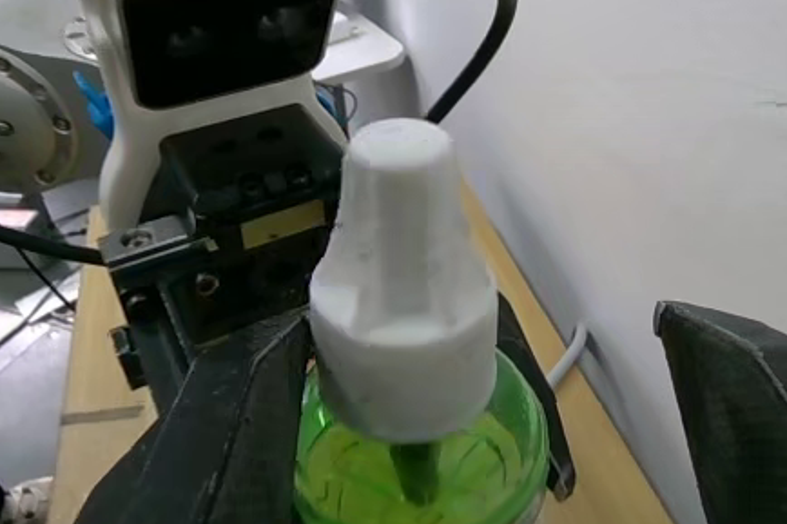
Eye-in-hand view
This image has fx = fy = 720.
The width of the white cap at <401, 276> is 2.5cm.
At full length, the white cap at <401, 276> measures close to 4.5cm.
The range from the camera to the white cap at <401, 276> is 9.1cm.
